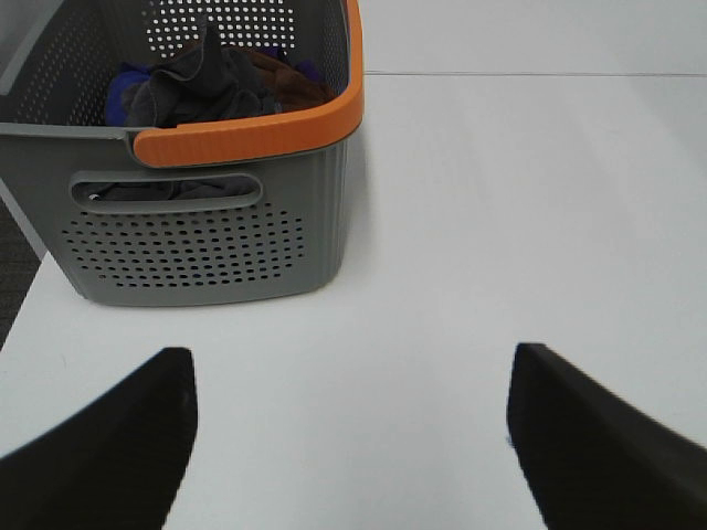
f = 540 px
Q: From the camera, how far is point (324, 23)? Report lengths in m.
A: 0.609
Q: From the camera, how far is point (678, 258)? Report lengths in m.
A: 0.518
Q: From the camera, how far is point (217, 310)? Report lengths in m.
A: 0.467
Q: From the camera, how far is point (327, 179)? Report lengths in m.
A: 0.376
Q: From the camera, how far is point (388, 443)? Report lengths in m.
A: 0.392
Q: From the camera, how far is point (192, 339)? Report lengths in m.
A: 0.447
